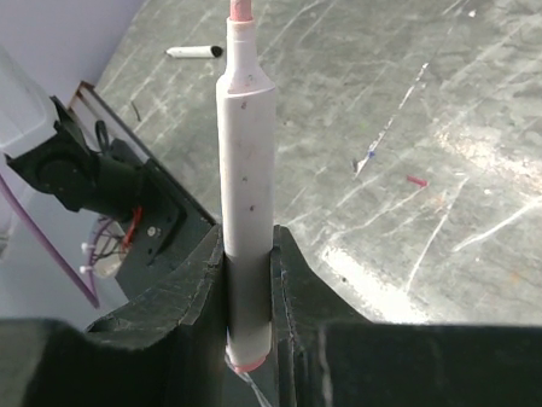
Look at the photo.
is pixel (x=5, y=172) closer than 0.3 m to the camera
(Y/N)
N
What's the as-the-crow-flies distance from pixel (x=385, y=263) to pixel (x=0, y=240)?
0.676 m
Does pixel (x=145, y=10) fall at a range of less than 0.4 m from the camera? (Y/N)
N
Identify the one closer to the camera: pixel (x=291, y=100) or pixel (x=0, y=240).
pixel (x=291, y=100)
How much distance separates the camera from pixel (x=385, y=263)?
0.334 m
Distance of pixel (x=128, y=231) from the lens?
0.534 m
